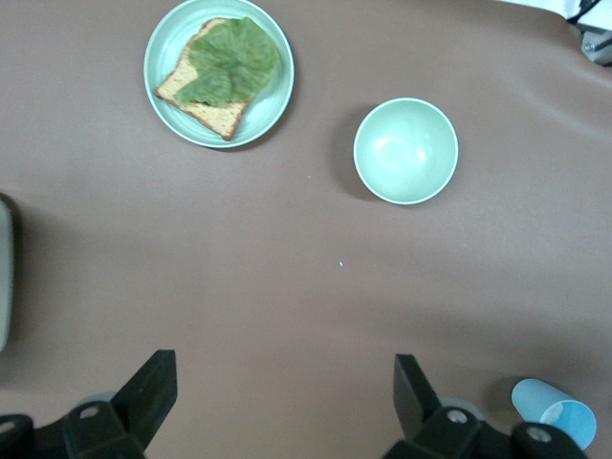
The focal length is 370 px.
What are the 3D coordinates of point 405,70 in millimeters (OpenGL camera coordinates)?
(137, 230, -520)

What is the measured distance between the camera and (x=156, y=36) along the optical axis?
490 millimetres

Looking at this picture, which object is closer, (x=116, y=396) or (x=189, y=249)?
(x=116, y=396)

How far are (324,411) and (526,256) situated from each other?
381 millimetres

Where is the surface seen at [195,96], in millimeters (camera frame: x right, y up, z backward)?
(-147, 179, -480)

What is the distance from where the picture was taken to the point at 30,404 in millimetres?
553

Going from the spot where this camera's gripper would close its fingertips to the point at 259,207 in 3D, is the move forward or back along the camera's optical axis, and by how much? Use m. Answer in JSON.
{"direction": "forward", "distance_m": 0.370}

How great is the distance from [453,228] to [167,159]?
42.4 cm

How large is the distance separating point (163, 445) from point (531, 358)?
22.64 inches

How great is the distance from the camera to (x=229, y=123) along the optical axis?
49.8 cm

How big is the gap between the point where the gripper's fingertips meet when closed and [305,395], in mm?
434

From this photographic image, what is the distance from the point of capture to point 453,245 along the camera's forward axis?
542 mm

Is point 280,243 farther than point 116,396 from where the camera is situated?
Yes

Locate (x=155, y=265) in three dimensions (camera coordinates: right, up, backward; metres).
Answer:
(-0.224, -0.046, -0.539)

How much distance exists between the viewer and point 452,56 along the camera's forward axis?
0.519 m

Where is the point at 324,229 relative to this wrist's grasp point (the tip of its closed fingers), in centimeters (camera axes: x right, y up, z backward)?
(3.3, 6.9, -37.3)

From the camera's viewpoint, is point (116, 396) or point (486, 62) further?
point (486, 62)

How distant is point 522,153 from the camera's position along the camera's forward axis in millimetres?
532

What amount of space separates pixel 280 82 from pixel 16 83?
369mm

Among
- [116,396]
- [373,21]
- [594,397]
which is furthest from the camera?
[594,397]

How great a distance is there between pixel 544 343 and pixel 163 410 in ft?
1.950

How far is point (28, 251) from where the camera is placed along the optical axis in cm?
53.4

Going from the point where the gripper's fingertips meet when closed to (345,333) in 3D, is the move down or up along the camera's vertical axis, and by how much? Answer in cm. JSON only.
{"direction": "down", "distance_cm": 8.6}

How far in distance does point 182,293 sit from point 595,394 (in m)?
0.644

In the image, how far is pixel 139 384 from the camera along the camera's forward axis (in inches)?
4.74

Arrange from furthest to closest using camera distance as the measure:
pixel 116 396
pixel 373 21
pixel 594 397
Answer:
pixel 594 397 > pixel 373 21 > pixel 116 396

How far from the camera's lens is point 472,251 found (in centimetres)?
54.3
